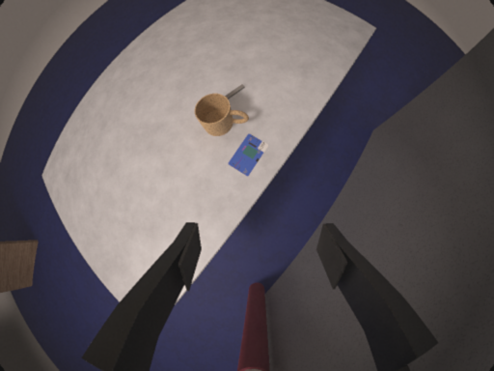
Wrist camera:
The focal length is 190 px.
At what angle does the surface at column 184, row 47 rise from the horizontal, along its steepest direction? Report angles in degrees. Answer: 0 degrees.
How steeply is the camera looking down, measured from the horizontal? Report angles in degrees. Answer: 82 degrees.
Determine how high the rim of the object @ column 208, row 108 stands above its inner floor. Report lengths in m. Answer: 0.06 metres.
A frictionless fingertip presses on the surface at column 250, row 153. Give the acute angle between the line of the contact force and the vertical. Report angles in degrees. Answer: 0 degrees.
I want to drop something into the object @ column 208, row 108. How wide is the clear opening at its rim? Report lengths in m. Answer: 0.07 metres.
